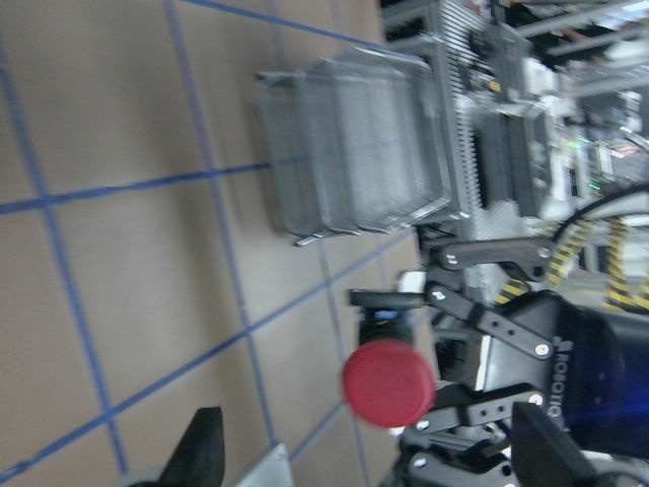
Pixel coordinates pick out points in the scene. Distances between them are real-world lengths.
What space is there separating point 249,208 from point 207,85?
13.3 cm

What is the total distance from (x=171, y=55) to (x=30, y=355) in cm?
31.5

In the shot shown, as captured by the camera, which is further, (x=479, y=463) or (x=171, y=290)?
(x=171, y=290)

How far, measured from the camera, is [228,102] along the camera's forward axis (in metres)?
0.492

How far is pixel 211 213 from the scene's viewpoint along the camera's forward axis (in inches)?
19.53

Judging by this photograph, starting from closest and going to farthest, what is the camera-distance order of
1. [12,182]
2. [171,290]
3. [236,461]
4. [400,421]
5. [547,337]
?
[400,421], [547,337], [12,182], [171,290], [236,461]

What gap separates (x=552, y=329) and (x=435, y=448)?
8.6cm

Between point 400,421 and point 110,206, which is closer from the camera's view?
point 400,421

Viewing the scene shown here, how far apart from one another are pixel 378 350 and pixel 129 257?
336 mm

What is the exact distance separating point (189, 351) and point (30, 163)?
0.771 ft

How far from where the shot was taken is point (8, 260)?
0.419 m

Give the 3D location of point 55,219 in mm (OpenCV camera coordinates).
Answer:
(-250, -24, 432)

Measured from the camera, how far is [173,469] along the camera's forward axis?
0.111 metres

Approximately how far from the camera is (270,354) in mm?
544

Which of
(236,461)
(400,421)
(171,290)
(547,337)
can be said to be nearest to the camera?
(400,421)

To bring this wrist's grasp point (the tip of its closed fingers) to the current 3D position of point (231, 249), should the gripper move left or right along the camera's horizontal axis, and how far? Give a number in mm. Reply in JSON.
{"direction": "left", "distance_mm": 116}

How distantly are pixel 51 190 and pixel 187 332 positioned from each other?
189mm

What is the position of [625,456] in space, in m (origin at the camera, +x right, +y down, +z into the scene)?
(0.135, 0.095, 0.211)

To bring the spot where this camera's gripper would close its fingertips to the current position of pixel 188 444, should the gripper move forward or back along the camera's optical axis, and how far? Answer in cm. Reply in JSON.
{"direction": "back", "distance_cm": 3.9}

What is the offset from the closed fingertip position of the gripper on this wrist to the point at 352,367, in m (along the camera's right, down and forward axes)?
(-0.001, -0.002, 0.054)

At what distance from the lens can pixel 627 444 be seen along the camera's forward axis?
211 millimetres

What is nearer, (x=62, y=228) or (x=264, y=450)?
(x=62, y=228)

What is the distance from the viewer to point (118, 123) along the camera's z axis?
17.59 inches

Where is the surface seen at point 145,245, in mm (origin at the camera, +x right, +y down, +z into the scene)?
(-181, 0, 470)

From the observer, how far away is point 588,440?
0.221 meters

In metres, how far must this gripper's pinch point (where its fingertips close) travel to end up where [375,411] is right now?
0.054

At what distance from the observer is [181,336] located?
496 mm
